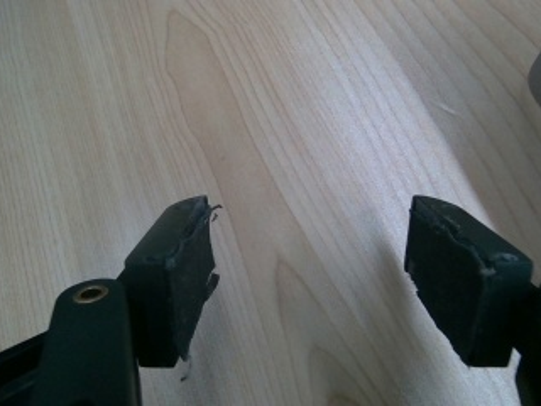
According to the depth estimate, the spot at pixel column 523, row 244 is 0.12 metres from the camera.
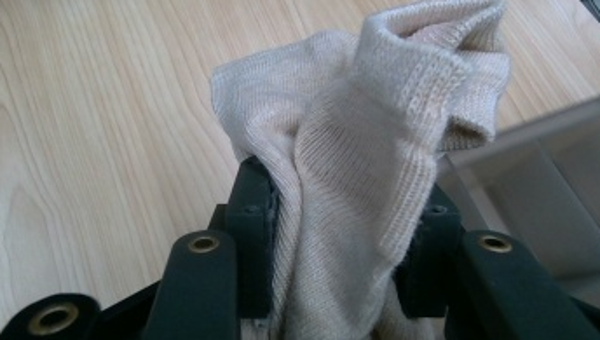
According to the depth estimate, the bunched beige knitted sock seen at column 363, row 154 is 0.08 metres from the camera.
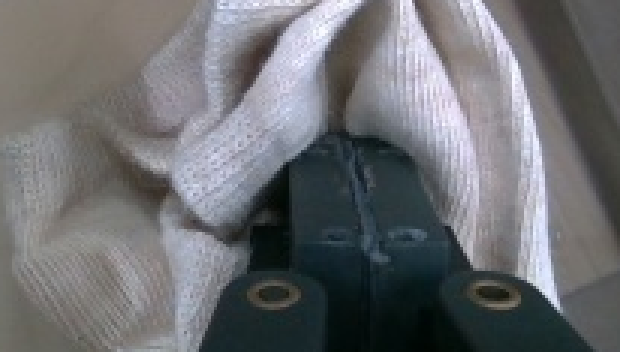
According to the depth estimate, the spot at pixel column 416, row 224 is 0.08 metres from the camera.
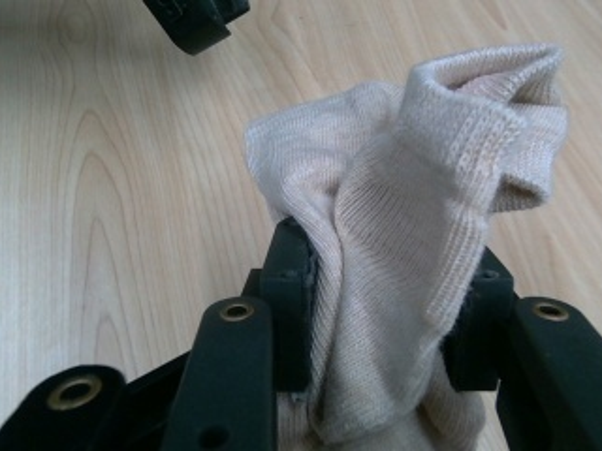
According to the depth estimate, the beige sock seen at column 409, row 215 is 0.08 metres from the camera.
